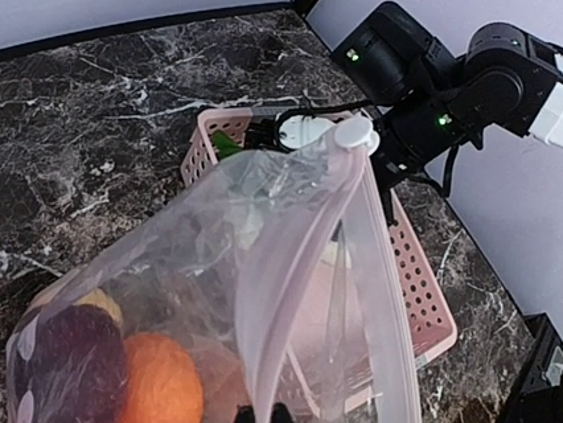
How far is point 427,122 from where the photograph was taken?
341 mm

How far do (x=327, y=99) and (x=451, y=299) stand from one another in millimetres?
340

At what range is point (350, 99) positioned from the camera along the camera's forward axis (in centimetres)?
69.0

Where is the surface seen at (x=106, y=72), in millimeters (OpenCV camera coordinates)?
(-200, -159, 476)

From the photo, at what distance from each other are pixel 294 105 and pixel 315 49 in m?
0.154

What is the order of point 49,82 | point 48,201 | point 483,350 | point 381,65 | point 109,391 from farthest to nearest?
point 483,350 > point 49,82 > point 48,201 > point 381,65 > point 109,391

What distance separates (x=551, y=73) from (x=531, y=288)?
57.9cm

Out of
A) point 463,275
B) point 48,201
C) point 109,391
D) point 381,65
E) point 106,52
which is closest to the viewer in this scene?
point 109,391

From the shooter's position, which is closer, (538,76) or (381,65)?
(538,76)

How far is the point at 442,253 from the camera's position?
0.631 metres

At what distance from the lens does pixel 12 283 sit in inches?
13.02

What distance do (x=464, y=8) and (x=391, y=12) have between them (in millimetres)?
402

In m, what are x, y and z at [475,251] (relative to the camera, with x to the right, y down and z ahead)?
(0.309, 0.067, 0.679)

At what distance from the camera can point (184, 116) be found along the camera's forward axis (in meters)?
0.506

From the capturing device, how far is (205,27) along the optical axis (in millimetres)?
600

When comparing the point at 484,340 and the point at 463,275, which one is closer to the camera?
the point at 484,340

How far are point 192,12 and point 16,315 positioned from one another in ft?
1.634

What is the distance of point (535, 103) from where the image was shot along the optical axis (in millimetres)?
280

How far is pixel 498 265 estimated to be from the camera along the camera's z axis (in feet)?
2.468

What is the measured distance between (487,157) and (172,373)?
0.626 m

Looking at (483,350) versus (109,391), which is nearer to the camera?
(109,391)

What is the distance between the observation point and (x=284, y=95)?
24.08 inches

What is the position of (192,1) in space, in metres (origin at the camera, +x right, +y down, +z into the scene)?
(-0.129, -0.307, 0.607)
